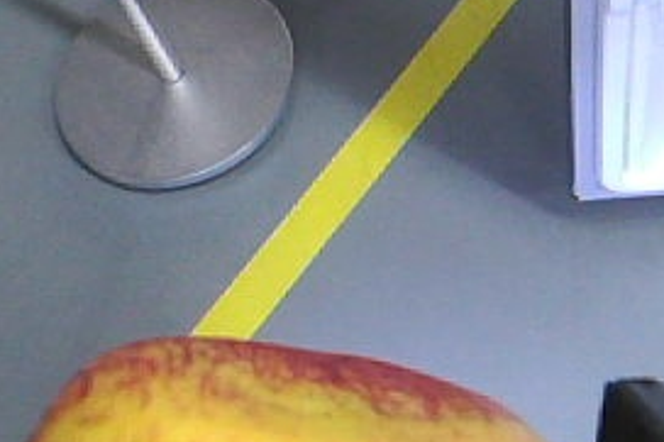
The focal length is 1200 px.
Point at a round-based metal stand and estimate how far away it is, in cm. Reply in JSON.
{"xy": [150, 133], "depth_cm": 129.1}
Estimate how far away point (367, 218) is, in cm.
121.8
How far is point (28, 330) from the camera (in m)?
1.24
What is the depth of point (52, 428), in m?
0.10
